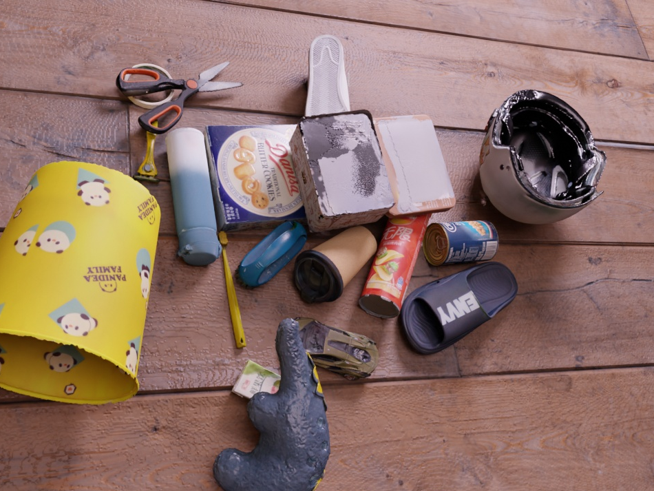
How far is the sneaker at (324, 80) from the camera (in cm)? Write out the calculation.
Edge pixels: (321, 35), (329, 113)
Actual size across the line of sight: about 14.3 cm
Size in the image = sqrt((329 - 321)^2 + (113 - 35)^2) = 78 px
Focal length: about 630 px
Depth = focal length * actual size / size in the image = 630 * 14.3 / 78 = 115.5 cm
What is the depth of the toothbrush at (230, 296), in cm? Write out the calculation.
Edge pixels: (220, 231), (241, 348)
Actual size across the line of sight: about 18.5 cm
Size in the image = sqrt((241 - 220)^2 + (348 - 231)^2) = 119 px
Depth = focal length * actual size / size in the image = 630 * 18.5 / 119 = 97.9 cm
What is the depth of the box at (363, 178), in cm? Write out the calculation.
Edge pixels: (295, 176), (441, 151)
Actual size across the line of sight: about 24.5 cm
Size in the image = sqrt((441 - 295)^2 + (176 - 151)^2) = 148 px
Depth = focal length * actual size / size in the image = 630 * 24.5 / 148 = 104.3 cm
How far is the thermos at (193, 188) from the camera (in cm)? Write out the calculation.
Edge pixels: (186, 128), (200, 265)
Actual size across the line of sight: about 21.9 cm
Size in the image = sqrt((200 - 186)^2 + (265 - 128)^2) = 138 px
Depth = focal length * actual size / size in the image = 630 * 21.9 / 138 = 100.0 cm
